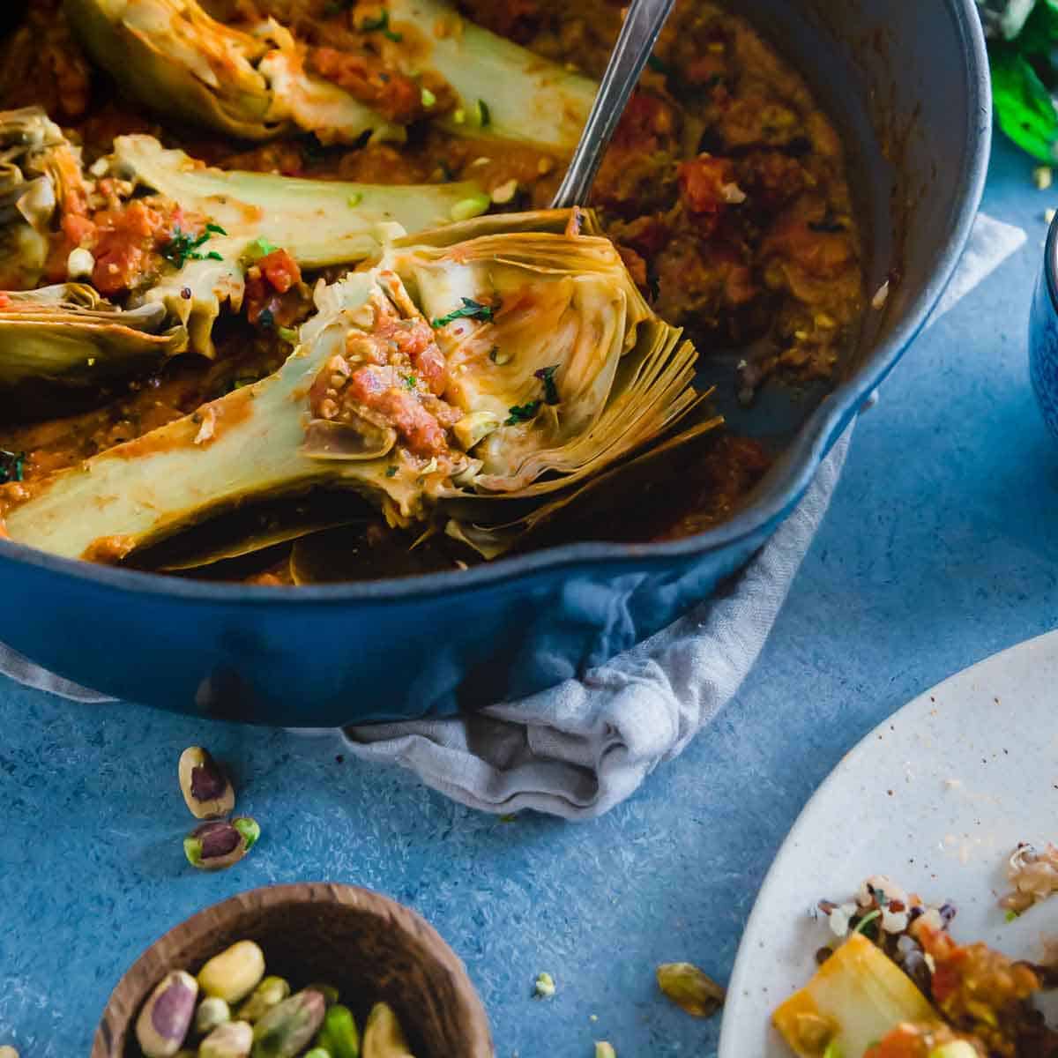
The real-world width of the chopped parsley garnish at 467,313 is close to 0.005 meters.
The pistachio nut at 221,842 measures 0.010 meters across.
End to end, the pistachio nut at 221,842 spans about 0.017 meters.
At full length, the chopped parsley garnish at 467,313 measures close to 0.015 meters.
